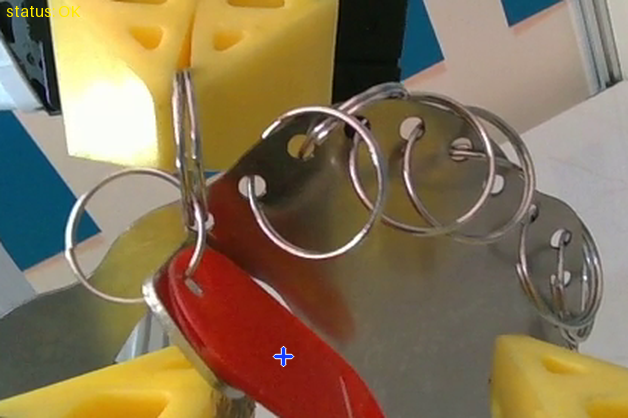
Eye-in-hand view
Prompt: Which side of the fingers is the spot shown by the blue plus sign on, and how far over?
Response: left by 1.2 centimetres

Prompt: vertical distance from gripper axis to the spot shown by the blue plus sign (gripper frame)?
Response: up by 1.2 centimetres

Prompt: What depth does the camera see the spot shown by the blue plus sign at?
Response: about 7.9 centimetres

